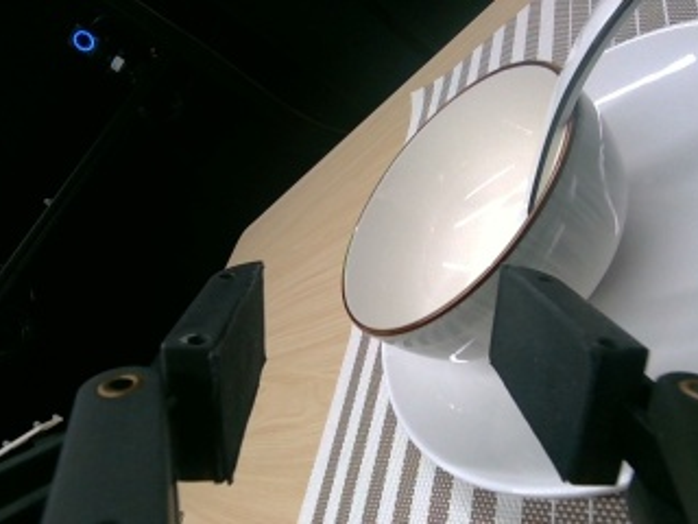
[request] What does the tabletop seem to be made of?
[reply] Light-coloured wood or wood laminate
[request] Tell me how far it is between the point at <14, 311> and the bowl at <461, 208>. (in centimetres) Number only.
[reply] 124.4
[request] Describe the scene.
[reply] A white bowl with a brown rim sits tilted on a white plate, with a utensil's handle sticking out of it. The plate is on a striped placemat on a light wood table, and dark gripper jaws reach in from the bottom of the view. The background beyond the table is mostly black, with a small glowing blue ring.
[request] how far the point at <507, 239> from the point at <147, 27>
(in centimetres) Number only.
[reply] 163.9
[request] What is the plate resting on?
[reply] It rests on a striped placemat on a table.
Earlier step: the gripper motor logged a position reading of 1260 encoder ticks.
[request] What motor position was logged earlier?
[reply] The logged position was 1260 encoder ticks.
